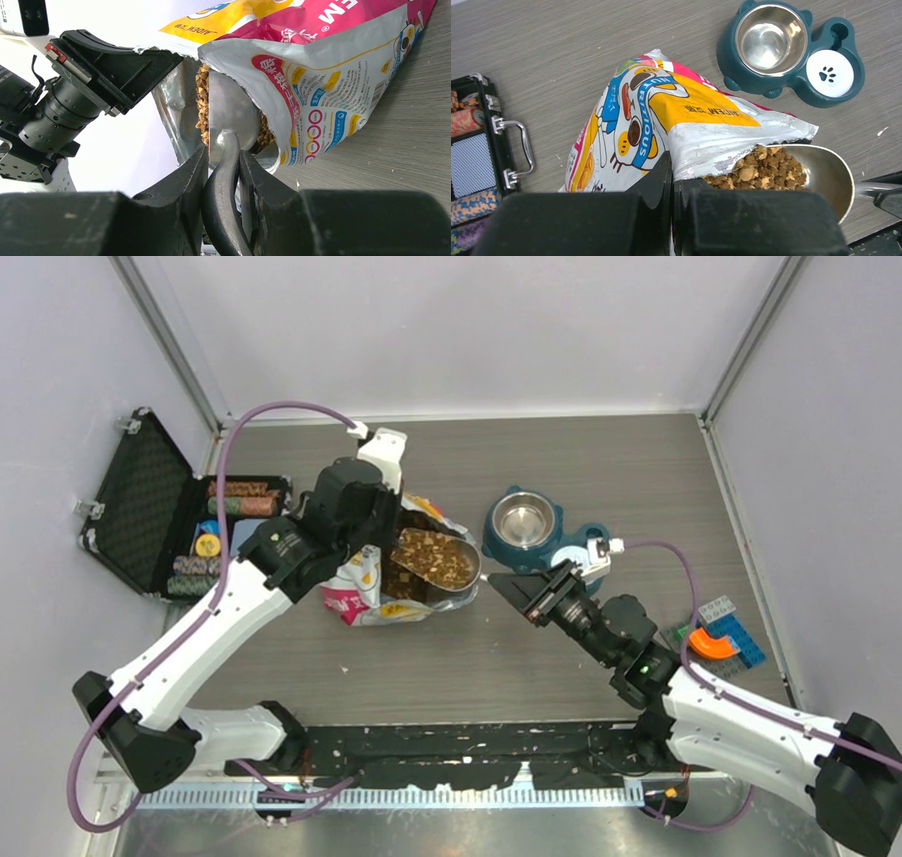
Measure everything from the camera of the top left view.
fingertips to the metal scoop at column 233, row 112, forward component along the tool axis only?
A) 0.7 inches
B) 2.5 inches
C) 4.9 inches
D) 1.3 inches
D)
